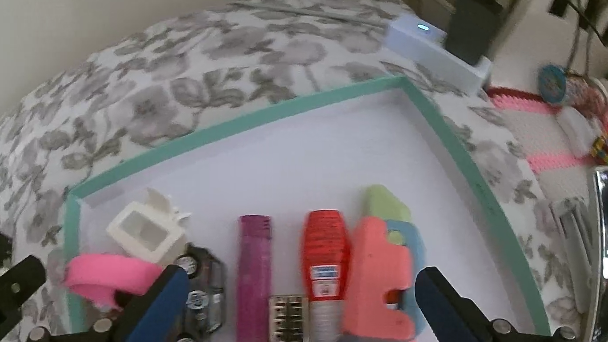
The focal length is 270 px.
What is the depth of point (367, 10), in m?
0.302
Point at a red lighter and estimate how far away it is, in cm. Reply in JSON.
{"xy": [323, 265], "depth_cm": 14.2}
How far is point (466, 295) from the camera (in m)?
0.146
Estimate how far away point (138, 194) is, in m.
0.189
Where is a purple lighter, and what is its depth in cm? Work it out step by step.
Pixel: (255, 274)
Endpoints: (236, 280), (271, 281)
Apparent span = √((271 - 236)² + (281 - 280)²) = 35 px
Real span ≈ 2.0 cm
Depth = focal length · real span / apparent span = 270 · 2.0 / 35 = 15.4 cm
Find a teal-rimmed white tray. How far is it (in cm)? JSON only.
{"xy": [250, 123], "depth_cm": 18.8}
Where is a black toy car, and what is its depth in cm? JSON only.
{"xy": [202, 301], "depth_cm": 12.6}
